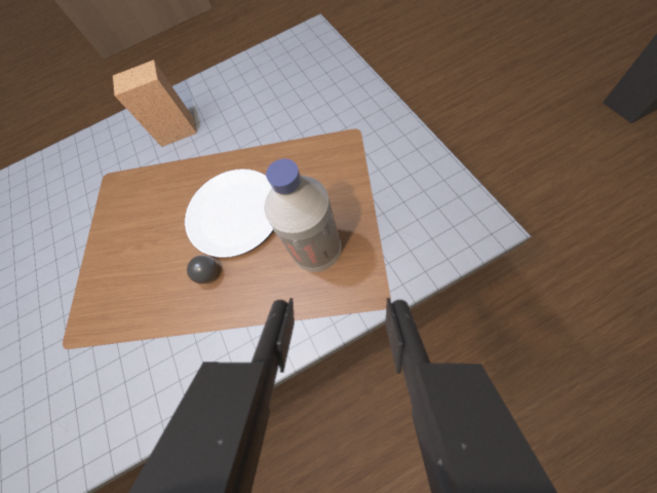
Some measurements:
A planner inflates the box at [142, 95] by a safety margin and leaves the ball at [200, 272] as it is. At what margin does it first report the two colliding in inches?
10
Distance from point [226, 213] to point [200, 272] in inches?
4
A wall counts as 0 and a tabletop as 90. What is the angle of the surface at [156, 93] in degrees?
0
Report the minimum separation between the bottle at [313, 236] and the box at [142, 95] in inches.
11
